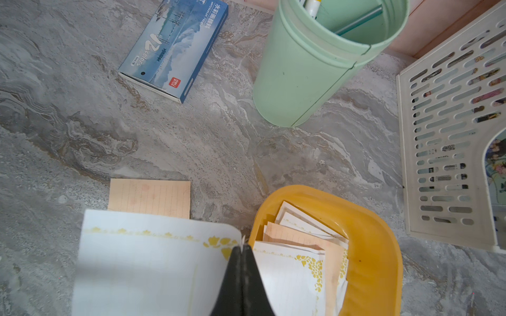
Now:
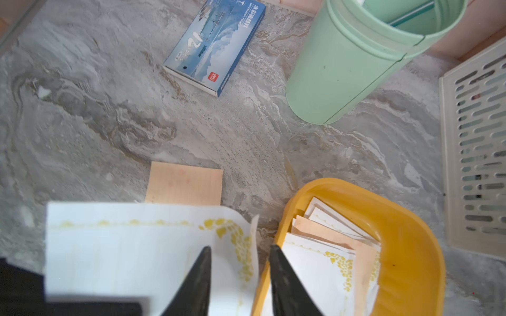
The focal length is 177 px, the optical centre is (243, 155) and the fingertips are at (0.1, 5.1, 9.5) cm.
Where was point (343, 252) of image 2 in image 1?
[313, 254]
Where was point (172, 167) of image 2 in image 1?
[135, 182]
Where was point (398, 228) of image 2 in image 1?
[362, 226]
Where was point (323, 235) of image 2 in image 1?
[293, 238]
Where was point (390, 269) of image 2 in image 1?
[357, 264]
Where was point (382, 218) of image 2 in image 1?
[348, 217]
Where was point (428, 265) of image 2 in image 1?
[389, 260]
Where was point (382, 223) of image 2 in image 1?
[348, 222]
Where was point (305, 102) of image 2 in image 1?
[271, 106]
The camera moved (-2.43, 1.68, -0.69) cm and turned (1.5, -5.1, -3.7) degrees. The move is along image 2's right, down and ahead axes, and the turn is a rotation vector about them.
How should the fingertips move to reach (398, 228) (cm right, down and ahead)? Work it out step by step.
In image 1: (362, 226)
Lens distortion: small
Without the rotation = (362, 226) rotated by (-1.5, 5.1, 3.7) degrees = (383, 245)
Shift in y = 245 - 228 = 17 px
Pixels from centre = 245 - 155 = 90 px
Depth = (focal length * move down - pixels from centre * move ahead) / shift = (177 * 1.68 - 90 * (-0.69)) / 17 = (297.36 - (-62.1)) / 17 = 359.46 / 17 = 21.1 cm
Right of the camera ≈ 18.7 cm
Down from the camera ≈ 8.1 cm
Offset = (right, down, depth) - fingertips = (18.7, 8.1, 21.1) - (0.1, 5.1, 9.5) = (18.6, 3.0, 11.6) cm
Would closing now pinch that exact spot? no
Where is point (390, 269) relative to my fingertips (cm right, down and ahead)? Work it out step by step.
In image 1: (357, 264)
Lens distortion: small
Without the rotation = (357, 264) rotated by (-1.5, 5.1, 3.7) degrees = (375, 286)
Shift in y = 286 - 269 = 17 px
Pixels from centre = 286 - 155 = 131 px
Depth = (focal length * move down - pixels from centre * move ahead) / shift = (177 * 1.68 - 131 * (-0.69)) / 17 = (297.36 - (-90.39)) / 17 = 387.75 / 17 = 22.8 cm
Right of the camera ≈ 19.2 cm
Down from the camera ≈ 13.7 cm
Offset = (right, down, depth) - fingertips = (19.2, 13.7, 22.8) - (0.1, 5.1, 9.5) = (19.1, 8.6, 13.3) cm
Would closing now pinch that exact spot? no
